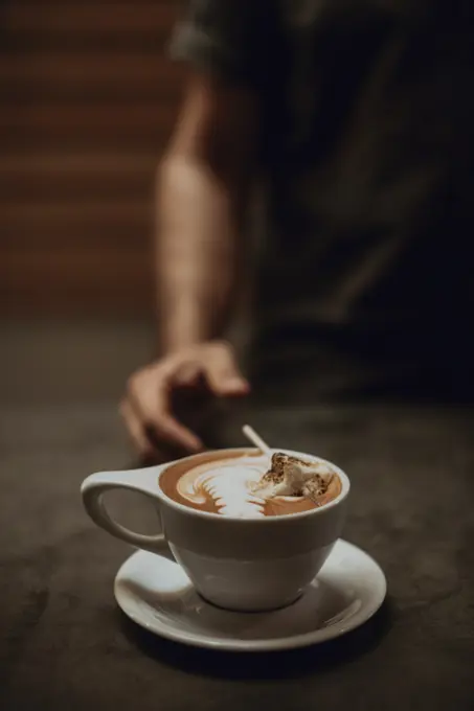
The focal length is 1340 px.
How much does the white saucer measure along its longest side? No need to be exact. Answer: approx. 0.15 meters
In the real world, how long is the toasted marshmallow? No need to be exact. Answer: approx. 0.04 meters
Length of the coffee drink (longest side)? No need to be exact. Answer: approx. 0.10 meters
